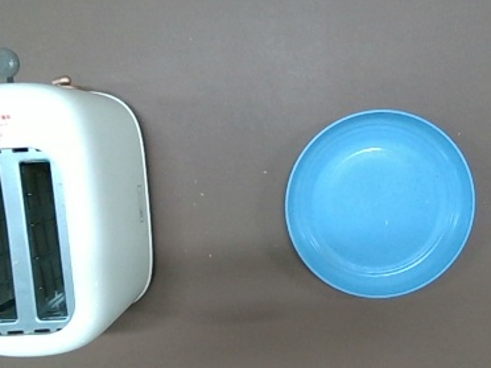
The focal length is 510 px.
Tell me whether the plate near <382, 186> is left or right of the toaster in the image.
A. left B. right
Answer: B
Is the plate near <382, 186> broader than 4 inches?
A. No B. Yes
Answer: B
